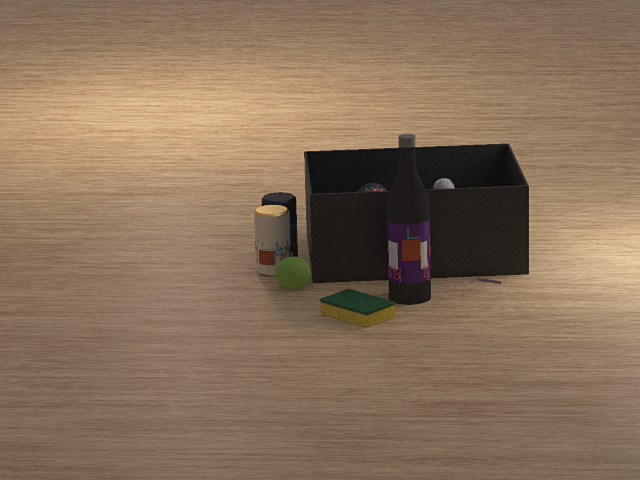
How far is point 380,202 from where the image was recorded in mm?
4177

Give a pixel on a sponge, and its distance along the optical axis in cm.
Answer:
(357,308), 398.7 cm

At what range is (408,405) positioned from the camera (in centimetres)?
362.5

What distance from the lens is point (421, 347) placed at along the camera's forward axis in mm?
3876

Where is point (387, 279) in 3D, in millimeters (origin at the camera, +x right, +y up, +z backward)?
(124, -73, -4222)

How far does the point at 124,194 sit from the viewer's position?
4811mm

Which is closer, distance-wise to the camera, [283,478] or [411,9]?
[283,478]

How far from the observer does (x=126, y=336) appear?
3.971m

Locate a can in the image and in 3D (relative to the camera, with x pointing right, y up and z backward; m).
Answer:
(271, 238), at (-0.090, 0.003, -4.234)

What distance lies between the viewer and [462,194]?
164.53 inches

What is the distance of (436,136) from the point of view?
5187mm

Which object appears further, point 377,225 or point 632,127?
point 632,127

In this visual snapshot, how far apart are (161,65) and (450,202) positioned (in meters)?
1.916

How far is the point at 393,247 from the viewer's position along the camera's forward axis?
13.346ft

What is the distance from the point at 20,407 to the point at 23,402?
2.2 centimetres

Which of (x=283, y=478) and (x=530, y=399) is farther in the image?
(x=530, y=399)

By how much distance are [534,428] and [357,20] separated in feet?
9.945

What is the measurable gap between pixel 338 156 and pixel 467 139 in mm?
762

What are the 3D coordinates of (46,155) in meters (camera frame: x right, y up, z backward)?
(-0.612, 0.189, -5.127)
